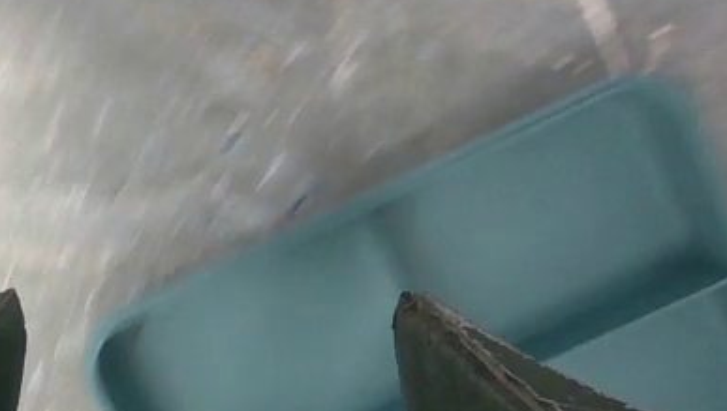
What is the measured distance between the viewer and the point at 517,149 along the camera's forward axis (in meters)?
0.297

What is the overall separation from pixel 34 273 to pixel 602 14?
0.217m

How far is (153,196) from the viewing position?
27.9cm

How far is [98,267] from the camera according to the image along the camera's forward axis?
27.8cm

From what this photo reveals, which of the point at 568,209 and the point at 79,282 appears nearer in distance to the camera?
the point at 79,282

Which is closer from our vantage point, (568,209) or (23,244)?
(23,244)

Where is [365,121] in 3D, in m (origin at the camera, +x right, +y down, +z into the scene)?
(-0.001, -0.029, 0.288)

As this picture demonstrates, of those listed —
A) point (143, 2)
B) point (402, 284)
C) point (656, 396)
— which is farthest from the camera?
point (656, 396)

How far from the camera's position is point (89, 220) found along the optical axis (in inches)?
10.86

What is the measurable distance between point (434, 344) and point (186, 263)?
17.5cm

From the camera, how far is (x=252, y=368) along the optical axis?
291 millimetres

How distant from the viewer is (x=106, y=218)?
0.277m

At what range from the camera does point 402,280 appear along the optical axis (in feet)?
0.971

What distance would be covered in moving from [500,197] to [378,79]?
60 mm

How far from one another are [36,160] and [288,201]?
0.295 feet

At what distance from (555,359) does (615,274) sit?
37 millimetres

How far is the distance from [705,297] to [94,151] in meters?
0.224

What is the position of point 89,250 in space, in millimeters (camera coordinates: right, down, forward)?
(-97, 16, 277)

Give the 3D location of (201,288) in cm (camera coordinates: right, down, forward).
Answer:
(-5.8, 3.0, 28.5)

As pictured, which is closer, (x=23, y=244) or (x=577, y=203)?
(x=23, y=244)

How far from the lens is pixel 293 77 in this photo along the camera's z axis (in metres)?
0.282

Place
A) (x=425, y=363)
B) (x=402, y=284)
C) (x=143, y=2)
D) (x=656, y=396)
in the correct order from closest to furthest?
(x=425, y=363) < (x=143, y=2) < (x=402, y=284) < (x=656, y=396)

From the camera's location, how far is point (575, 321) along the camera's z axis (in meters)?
0.306
